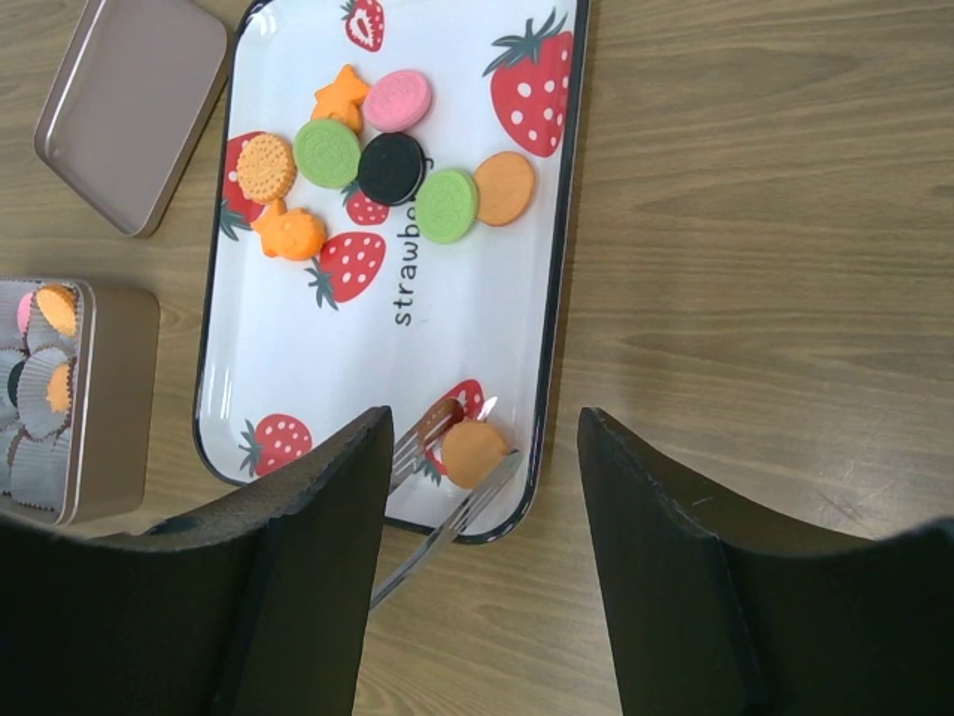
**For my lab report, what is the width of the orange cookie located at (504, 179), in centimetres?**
Probably around 3.4 centimetres.

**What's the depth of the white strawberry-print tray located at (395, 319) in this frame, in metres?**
Estimated at 0.371 metres.

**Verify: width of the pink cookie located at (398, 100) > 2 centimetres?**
Yes.

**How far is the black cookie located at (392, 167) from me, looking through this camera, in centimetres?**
It's about 36.4 centimetres away.

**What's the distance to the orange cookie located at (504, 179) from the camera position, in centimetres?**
The camera is 33.5 centimetres from the orange cookie located at (504, 179).

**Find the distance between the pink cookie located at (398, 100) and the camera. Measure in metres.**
Maybe 0.363 metres.

